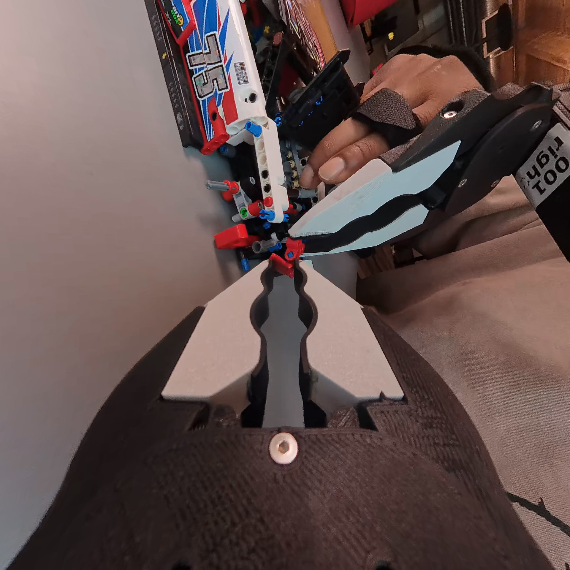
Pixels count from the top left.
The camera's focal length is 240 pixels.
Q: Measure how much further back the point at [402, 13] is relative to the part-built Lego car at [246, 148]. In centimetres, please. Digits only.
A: 396.3
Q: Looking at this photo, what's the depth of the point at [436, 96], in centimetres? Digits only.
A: 14.1
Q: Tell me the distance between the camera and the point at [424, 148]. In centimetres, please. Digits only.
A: 11.9
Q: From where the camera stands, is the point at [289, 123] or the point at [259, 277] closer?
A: point at [259, 277]
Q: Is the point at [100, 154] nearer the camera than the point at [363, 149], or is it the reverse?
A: point at [100, 154]
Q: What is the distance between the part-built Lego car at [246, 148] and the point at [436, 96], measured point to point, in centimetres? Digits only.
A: 11.9
